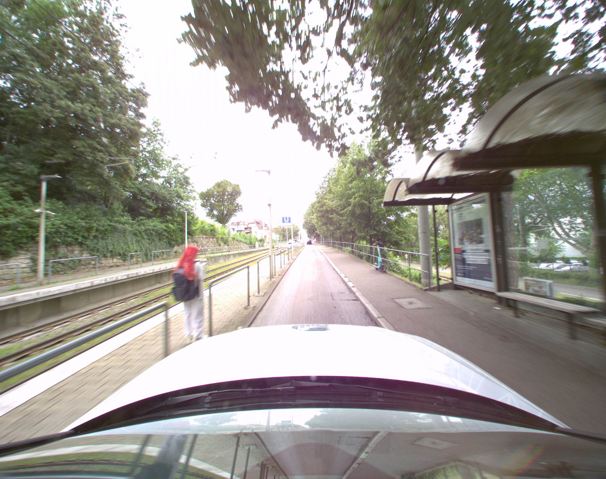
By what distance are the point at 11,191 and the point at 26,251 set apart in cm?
308

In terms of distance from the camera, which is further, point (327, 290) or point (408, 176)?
point (327, 290)

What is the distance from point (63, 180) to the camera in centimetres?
1318

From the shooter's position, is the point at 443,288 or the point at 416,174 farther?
the point at 443,288

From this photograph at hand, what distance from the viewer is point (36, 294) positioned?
742 centimetres

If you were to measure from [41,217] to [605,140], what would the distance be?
18229 millimetres

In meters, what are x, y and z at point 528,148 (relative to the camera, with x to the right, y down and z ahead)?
(2.74, -1.10, 2.81)

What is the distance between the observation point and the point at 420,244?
25.9 ft

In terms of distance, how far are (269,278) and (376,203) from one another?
7508 mm

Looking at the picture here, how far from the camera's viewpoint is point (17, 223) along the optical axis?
9.67 metres

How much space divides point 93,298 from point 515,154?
14.6m

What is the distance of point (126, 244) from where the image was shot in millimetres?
15537

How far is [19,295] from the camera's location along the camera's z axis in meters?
7.31

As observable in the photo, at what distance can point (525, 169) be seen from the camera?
9.66ft

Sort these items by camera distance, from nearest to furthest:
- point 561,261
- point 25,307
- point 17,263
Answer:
point 25,307 < point 17,263 < point 561,261

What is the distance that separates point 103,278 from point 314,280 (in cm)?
953

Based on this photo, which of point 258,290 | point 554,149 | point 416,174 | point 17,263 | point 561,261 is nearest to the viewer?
point 554,149

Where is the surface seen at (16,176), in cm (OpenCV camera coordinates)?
(-1430, -298, 1116)

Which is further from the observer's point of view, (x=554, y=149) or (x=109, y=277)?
(x=109, y=277)

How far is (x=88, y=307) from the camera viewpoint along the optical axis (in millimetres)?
9596

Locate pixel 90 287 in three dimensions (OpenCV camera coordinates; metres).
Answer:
(-8.90, 2.01, 9.32)

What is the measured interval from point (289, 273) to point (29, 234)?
11.8 m

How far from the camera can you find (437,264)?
5.87m
